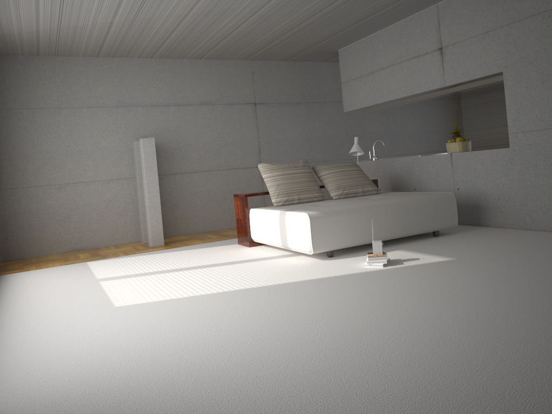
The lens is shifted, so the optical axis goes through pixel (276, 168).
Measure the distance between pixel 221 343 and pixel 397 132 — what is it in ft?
28.3

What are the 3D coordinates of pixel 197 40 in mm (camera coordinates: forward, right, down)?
(7499, -1234, -2017)

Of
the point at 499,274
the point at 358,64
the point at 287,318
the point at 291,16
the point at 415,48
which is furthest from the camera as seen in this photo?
the point at 358,64

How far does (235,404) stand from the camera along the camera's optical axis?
82.1 inches

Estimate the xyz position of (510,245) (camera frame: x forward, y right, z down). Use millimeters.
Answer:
(4979, 2447, 795)

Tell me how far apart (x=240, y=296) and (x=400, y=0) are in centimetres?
466

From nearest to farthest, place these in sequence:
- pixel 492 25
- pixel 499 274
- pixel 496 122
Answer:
pixel 499 274, pixel 492 25, pixel 496 122

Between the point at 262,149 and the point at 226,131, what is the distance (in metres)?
0.81

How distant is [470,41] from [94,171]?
19.7 feet

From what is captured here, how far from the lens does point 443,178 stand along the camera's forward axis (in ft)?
22.7

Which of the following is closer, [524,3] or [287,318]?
[287,318]

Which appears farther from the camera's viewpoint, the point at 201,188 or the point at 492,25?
the point at 201,188

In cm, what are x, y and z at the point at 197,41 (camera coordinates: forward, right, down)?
(753, -124, -202)

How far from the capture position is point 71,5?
559cm

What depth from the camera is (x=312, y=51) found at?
350 inches

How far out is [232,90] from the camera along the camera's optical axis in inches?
353

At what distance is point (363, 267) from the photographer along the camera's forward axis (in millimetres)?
4576

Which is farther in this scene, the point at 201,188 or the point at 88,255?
the point at 201,188

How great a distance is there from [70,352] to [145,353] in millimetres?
522

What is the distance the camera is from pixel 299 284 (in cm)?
411

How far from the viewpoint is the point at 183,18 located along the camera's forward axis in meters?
6.40

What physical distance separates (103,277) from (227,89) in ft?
15.4

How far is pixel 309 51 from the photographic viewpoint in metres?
8.88
